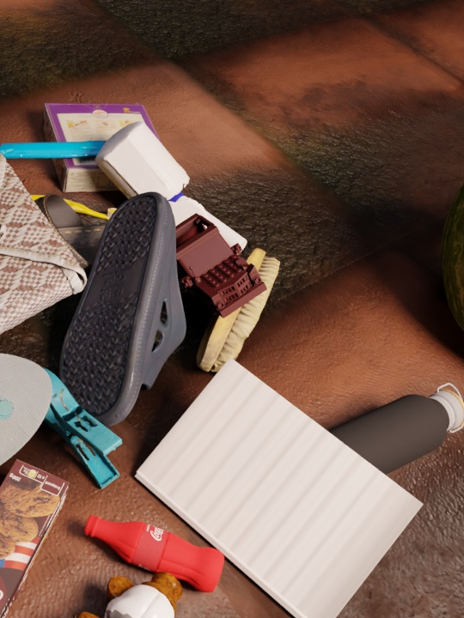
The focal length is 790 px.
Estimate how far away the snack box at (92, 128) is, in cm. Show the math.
Edge pixels: (43, 131), (155, 131)
True size across the view ≈ 14.9 cm
Apparent size = 155 - 43 = 112 px
Depth = focal length × true size / apparent size = 790 × 14.9 / 112 = 105.1 cm
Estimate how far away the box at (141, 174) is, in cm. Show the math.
Edge pixels: (113, 134), (184, 219)
True size across the view ≈ 13.5 cm
Apparent size = √((184 - 113)² + (219 - 134)²) = 111 px
Depth = focal length × true size / apparent size = 790 × 13.5 / 111 = 96.1 cm
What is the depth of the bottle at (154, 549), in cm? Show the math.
Edge pixels: (85, 524), (221, 574)
True size across the view ≈ 12.2 cm
Apparent size = √((221 - 85)² + (574 - 524)²) = 145 px
Depth = focal length × true size / apparent size = 790 × 12.2 / 145 = 66.5 cm
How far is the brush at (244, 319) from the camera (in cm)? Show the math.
Edge pixels: (272, 257), (205, 371)
True size across the view ≈ 14.6 cm
Apparent size = √((272 - 205)² + (371 - 257)²) = 132 px
Depth = focal length × true size / apparent size = 790 × 14.6 / 132 = 87.4 cm
